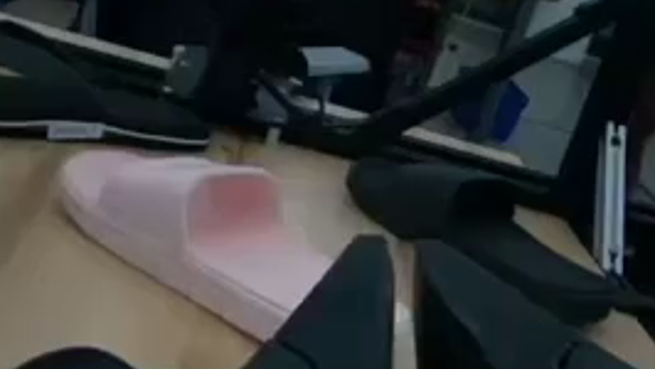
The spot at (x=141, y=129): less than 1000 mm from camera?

yes

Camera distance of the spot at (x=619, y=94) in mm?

782 mm

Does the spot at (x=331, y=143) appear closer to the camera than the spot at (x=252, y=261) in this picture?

no

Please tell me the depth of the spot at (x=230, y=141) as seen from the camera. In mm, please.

739 mm

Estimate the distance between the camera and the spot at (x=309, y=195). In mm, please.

675 mm

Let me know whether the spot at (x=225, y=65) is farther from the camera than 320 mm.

yes

